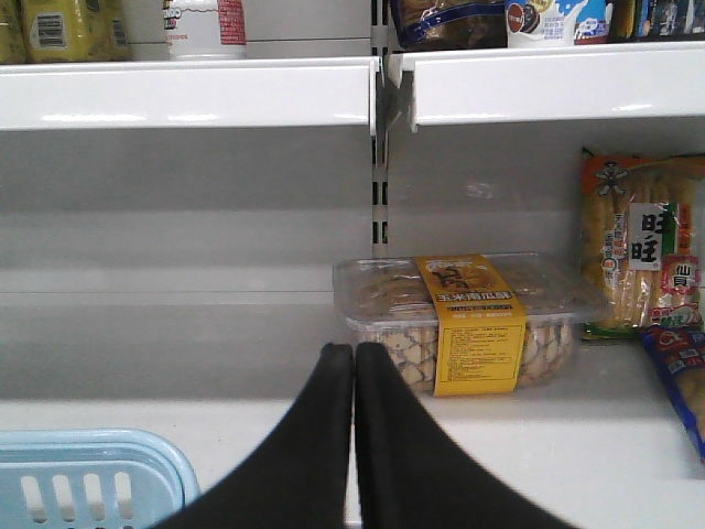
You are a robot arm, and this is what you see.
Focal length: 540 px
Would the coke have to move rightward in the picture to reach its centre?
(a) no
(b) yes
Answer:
b
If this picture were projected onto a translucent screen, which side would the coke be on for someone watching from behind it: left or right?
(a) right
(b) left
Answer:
a
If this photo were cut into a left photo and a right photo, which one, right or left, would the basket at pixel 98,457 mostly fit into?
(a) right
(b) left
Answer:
b
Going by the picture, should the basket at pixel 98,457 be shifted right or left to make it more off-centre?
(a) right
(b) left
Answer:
b
